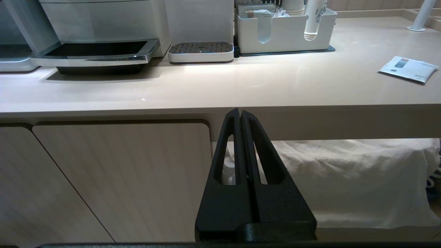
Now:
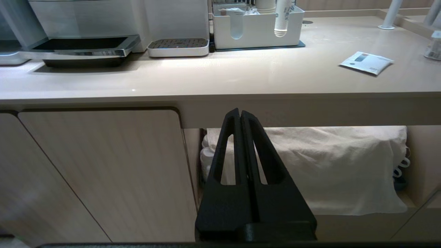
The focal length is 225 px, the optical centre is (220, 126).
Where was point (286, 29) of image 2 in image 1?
[316, 32]
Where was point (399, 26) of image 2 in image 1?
[430, 27]
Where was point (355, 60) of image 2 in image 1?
[395, 66]
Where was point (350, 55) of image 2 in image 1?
[387, 60]
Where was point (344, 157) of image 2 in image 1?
[374, 167]
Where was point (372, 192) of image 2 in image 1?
[403, 204]
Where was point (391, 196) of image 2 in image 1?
[424, 209]
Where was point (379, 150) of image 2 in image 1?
[413, 160]
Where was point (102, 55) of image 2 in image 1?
[121, 62]
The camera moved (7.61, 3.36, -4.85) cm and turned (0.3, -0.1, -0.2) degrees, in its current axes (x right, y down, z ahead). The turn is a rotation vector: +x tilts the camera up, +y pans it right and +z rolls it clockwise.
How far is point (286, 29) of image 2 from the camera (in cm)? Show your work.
Same point in image 1: (316, 32)
Lens distortion: small
Corrected for the turn = (316, 32) rotated by (-0.3, 0.1, 0.2) degrees = (317, 34)
Disparity in x = 317 - 286 = 31 px
Pixels from centre = 317 - 220 = 97 px
Depth = (focal length * move right - pixels from centre * move ahead) / disparity = (225 * 7.61 - 97 * (-4.85)) / 31 = (1712.25 - (-470.45)) / 31 = 2182.7 / 31 = 70.4 cm
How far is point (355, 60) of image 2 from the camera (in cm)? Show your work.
Same point in image 1: (395, 66)
Lens distortion: small
Corrected for the turn = (395, 66) rotated by (-0.3, 0.1, 0.2) degrees = (396, 68)
Disparity in x = 396 - 355 = 41 px
Pixels from centre = 396 - 220 = 176 px
Depth = (focal length * move right - pixels from centre * move ahead) / disparity = (225 * 7.61 - 176 * (-4.85)) / 41 = (1712.25 - (-853.6)) / 41 = 2565.85 / 41 = 62.6 cm
